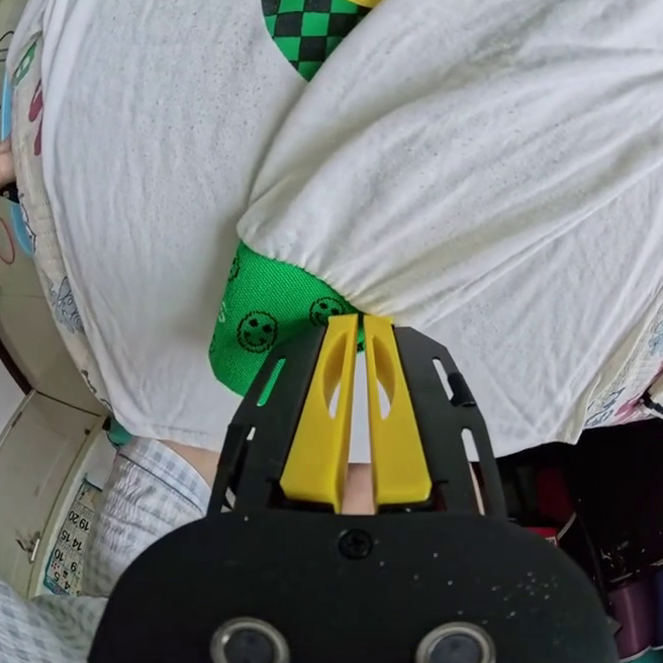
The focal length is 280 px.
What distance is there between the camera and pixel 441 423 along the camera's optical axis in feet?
0.23

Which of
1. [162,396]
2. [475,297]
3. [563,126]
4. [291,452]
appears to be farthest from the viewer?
[162,396]

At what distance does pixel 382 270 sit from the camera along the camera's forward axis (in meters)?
0.16

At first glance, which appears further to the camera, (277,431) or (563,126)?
(563,126)

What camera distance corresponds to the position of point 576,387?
9.04 inches

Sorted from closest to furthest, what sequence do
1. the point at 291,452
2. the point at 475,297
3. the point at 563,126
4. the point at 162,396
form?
the point at 291,452 → the point at 563,126 → the point at 475,297 → the point at 162,396

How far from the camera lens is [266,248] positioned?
144 mm

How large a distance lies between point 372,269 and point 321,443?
0.366 feet

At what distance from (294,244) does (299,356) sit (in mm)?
71

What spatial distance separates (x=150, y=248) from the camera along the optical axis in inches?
6.84

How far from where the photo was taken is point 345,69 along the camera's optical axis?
0.10 metres

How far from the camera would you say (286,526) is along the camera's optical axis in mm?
49

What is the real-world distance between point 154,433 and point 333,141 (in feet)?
1.20

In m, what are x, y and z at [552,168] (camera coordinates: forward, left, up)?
(0.112, -0.121, 0.092)

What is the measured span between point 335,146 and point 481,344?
0.17m

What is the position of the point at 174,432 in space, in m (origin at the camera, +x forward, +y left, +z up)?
(0.305, 0.191, -0.120)

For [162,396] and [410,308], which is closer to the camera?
[410,308]

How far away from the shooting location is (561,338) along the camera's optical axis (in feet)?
0.61

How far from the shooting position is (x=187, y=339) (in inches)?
8.57

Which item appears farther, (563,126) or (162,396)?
(162,396)

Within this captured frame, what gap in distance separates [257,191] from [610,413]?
497 mm

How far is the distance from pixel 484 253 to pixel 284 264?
11.6cm

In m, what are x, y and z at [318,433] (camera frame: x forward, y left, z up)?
(0.074, 0.004, -0.027)
